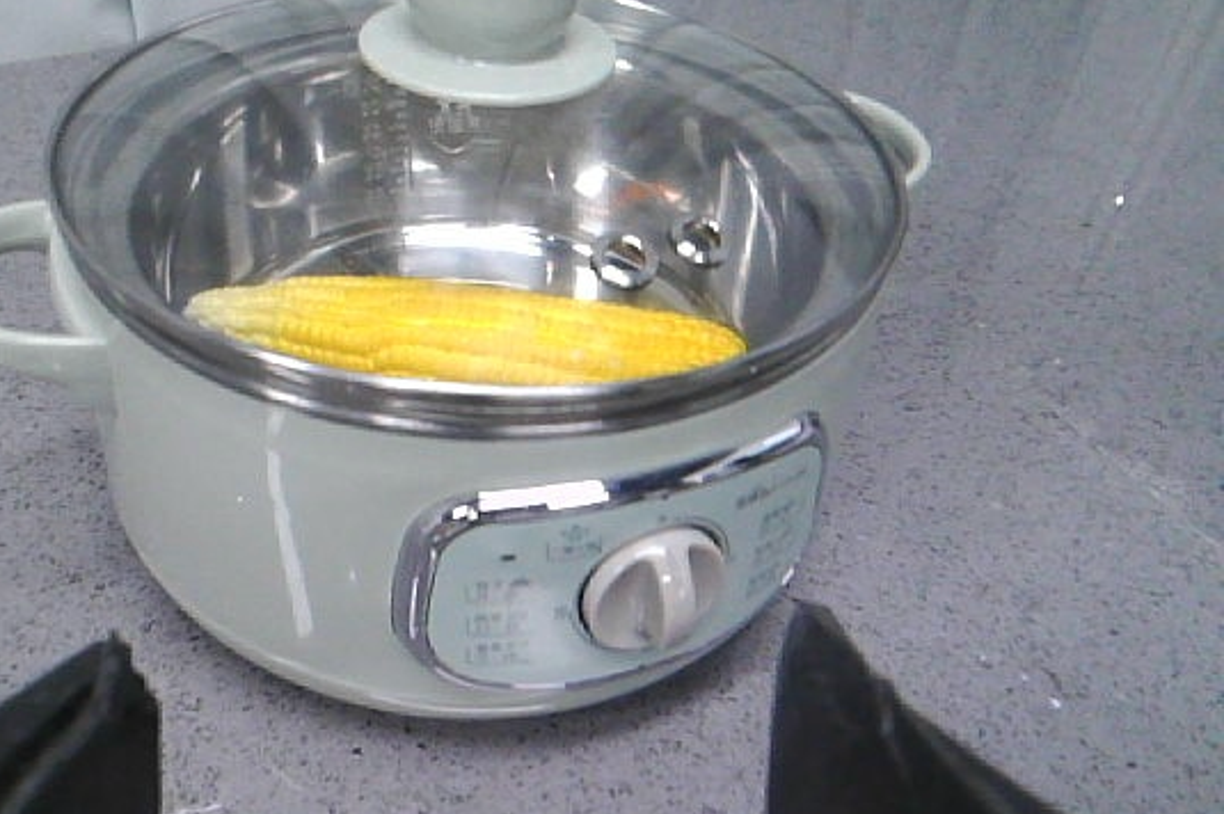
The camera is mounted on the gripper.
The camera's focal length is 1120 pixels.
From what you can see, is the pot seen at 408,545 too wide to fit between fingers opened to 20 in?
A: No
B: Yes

A

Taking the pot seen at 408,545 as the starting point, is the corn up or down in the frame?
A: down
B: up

B

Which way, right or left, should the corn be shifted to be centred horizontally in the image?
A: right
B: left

A

